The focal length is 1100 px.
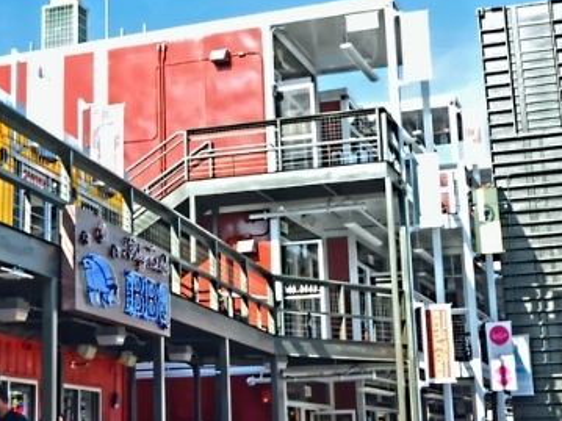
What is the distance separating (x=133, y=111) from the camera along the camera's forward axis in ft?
78.1

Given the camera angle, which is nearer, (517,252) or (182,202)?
(182,202)

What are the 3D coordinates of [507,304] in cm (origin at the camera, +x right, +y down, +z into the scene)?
(565, 236, 2842)

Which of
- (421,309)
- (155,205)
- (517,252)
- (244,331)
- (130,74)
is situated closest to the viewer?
(155,205)

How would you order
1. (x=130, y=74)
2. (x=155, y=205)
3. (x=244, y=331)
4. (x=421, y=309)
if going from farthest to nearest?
(x=130, y=74)
(x=421, y=309)
(x=244, y=331)
(x=155, y=205)

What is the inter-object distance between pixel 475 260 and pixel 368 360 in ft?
33.4

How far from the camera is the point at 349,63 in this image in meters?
25.0

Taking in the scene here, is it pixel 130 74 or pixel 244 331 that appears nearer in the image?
pixel 244 331

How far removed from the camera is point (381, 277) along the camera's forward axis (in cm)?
2620

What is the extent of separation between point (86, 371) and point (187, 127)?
7.73 m

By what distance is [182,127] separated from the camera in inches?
913

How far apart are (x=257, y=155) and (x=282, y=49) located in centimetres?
281

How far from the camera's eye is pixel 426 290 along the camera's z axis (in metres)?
31.0

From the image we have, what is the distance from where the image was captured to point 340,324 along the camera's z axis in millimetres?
22773

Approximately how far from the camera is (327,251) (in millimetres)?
23386

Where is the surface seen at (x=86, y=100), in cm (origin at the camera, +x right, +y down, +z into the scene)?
(-436, -247, 2436)

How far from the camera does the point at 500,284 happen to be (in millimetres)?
29860

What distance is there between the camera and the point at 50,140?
10.2 meters

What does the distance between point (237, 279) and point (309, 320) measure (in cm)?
184

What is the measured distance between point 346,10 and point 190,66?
360cm

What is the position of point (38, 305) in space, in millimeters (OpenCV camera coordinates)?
(-2758, 1088, 12273)

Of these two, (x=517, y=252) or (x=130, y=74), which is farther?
(x=517, y=252)

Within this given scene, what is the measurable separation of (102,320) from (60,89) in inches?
566
